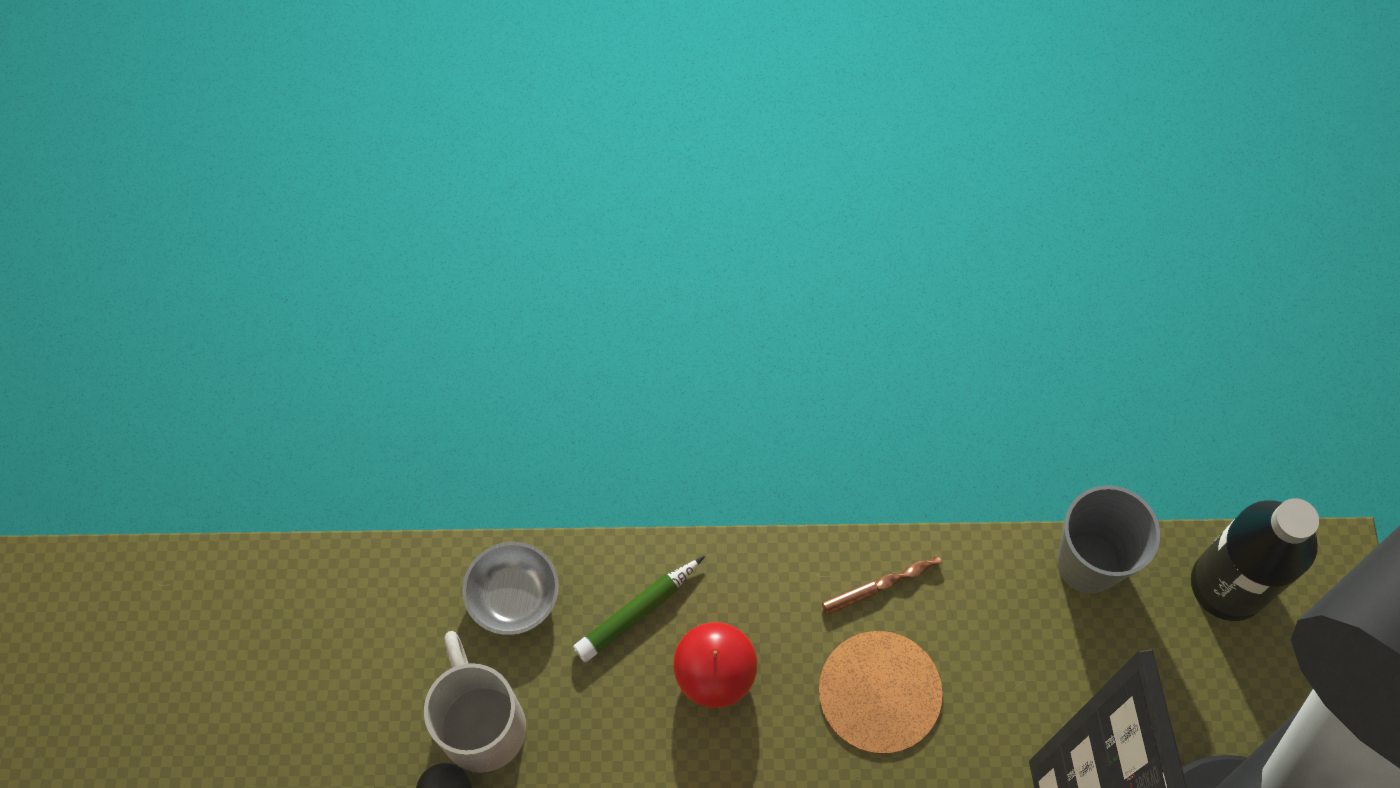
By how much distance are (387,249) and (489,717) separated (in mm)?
1082

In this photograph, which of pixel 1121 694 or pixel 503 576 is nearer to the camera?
pixel 1121 694

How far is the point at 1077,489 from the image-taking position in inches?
80.22

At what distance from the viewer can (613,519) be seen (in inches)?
79.84

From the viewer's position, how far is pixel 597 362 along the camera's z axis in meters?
2.116

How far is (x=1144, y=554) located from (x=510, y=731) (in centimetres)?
50.6

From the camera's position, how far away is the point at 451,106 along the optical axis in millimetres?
2280

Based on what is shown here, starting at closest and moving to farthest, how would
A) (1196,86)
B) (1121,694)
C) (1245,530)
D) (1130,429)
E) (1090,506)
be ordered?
1. (1121,694)
2. (1245,530)
3. (1090,506)
4. (1130,429)
5. (1196,86)

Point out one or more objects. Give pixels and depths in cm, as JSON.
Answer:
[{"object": "bottle", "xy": [1256, 558], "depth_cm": 116.4}, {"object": "marker", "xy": [633, 611], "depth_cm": 126.4}]

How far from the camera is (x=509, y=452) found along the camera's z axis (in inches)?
81.34

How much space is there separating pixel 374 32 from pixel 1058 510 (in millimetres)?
1206

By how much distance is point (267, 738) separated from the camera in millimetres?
1243

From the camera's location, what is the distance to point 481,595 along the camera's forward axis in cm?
128.0

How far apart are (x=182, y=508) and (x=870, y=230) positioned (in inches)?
39.13

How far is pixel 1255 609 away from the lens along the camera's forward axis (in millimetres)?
1243

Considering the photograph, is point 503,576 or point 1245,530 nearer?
point 1245,530

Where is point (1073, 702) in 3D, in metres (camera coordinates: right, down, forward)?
(0.296, 0.244, 1.248)

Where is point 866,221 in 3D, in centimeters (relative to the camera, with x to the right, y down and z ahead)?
(23.2, -24.1, 219.8)
